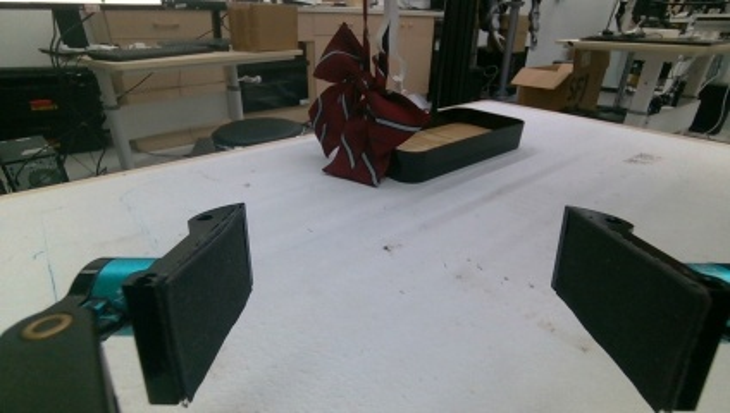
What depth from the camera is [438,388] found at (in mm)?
153

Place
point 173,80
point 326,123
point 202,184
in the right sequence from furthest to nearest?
point 173,80, point 326,123, point 202,184

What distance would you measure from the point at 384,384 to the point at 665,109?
2.414 meters

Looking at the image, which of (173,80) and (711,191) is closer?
(711,191)

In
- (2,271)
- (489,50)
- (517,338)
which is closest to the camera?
(517,338)

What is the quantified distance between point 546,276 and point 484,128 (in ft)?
0.982

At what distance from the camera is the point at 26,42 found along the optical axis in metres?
2.107

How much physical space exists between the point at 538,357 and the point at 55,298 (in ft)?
0.808

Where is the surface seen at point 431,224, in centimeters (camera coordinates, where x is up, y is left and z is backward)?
(-1.3, -4.8, -27.5)

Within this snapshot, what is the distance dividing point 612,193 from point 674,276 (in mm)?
316

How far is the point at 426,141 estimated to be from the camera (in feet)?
1.392

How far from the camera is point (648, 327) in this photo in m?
0.067

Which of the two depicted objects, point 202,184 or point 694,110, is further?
point 694,110

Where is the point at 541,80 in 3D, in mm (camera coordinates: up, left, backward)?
(710, -989, -2086)

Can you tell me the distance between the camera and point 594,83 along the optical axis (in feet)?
7.339

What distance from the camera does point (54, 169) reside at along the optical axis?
1.281 metres

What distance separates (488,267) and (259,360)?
0.141 metres

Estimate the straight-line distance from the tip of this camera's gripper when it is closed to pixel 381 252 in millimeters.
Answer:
130

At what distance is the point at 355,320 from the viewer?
7.35 inches

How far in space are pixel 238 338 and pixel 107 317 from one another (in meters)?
0.120

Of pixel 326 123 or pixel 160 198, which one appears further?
pixel 326 123

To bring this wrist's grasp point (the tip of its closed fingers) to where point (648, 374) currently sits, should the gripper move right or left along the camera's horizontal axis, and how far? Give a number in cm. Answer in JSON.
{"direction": "right", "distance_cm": 4.2}

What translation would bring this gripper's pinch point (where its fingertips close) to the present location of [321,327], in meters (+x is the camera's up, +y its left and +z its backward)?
(-0.052, 0.031, -0.069)

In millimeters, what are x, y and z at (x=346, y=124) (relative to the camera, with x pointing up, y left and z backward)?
(79, 18, -359)

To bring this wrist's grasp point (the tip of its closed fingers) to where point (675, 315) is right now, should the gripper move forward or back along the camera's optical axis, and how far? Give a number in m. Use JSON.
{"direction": "back", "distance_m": 0.053}

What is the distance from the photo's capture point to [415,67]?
3.376m

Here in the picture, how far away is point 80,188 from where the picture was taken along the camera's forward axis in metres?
0.319
